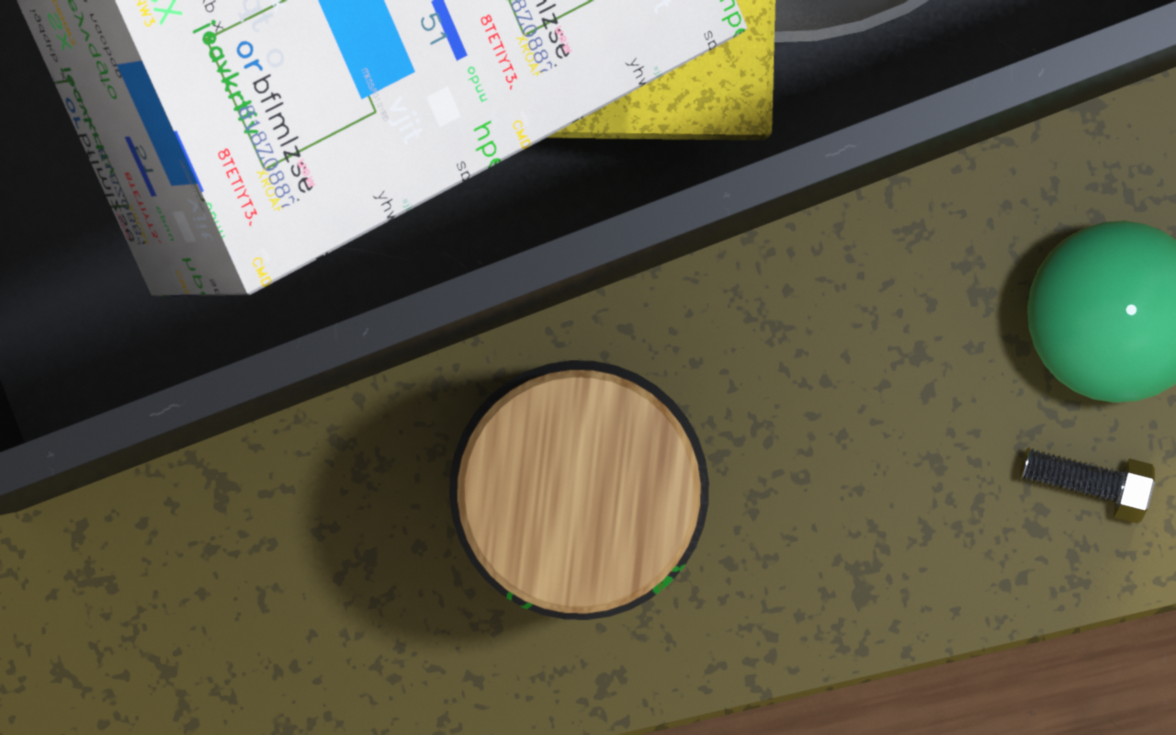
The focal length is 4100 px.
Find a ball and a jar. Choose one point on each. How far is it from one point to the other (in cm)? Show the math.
Ball: pixel (1108, 311), depth ≈ 116.2 cm
Jar: pixel (579, 490), depth ≈ 110.3 cm
Difference across the image ≈ 15.7 cm
Depth difference = 116.2 - 110.3 = 5.9 cm
Distance = √(difference across the image² + depth difference²) = √(15.7² + 5.9²) = 16.8 cm
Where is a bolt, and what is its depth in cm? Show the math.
Pixel: (1095, 480)
Opposite edges: (1022, 463), (1150, 495)
Size in the image = √((1150 - 1022)² + (495 - 463)²) = 132 px
Real size ≈ 3.8 cm
Depth = focal length · real size / size in the image = 4100 · 3.8 / 132 = 118.0 cm
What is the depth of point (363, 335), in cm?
99.4
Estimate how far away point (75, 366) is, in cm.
121.1
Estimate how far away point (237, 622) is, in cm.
121.3
